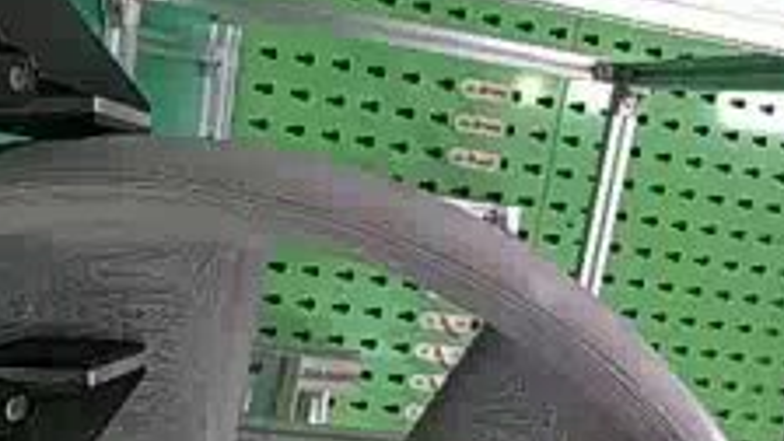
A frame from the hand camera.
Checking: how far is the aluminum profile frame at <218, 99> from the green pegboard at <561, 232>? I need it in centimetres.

52.9 centimetres.

